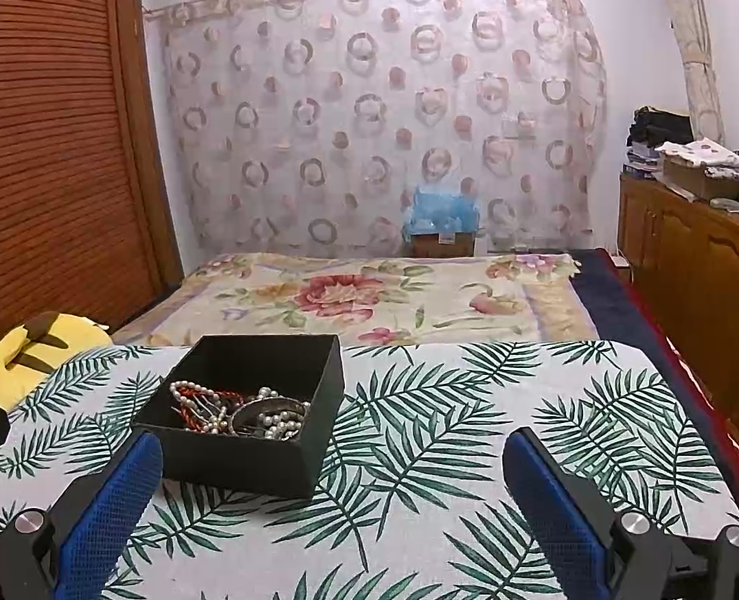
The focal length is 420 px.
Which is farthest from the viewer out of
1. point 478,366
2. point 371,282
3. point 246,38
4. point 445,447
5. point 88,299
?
point 246,38

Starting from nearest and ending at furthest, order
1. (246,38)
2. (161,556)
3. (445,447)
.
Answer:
1. (161,556)
2. (445,447)
3. (246,38)

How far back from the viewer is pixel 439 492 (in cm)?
25.4

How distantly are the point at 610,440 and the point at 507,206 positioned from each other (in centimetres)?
193.6

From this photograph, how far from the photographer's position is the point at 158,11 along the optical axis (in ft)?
5.83

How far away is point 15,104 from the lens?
693mm

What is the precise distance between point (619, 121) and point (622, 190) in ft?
1.20

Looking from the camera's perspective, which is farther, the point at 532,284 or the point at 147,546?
the point at 532,284

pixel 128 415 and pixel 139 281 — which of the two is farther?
pixel 139 281

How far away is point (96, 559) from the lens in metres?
0.06

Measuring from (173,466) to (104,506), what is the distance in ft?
0.73

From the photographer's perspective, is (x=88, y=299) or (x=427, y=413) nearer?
(x=427, y=413)

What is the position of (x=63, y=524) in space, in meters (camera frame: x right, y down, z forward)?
(-0.059, 0.044, 0.058)

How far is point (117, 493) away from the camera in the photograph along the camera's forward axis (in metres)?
0.08

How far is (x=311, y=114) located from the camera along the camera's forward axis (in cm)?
198.8

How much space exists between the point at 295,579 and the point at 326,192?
208.2 centimetres

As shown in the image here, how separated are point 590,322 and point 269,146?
69.20 inches

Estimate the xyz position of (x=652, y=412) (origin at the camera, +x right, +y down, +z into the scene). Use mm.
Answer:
(240, 91, 288)

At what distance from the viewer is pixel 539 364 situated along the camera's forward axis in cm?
37.1

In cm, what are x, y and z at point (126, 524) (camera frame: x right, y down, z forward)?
(-5.6, 5.3, 7.7)

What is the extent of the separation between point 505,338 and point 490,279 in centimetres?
35.6

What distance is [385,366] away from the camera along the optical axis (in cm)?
39.2

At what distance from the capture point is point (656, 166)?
5.119ft
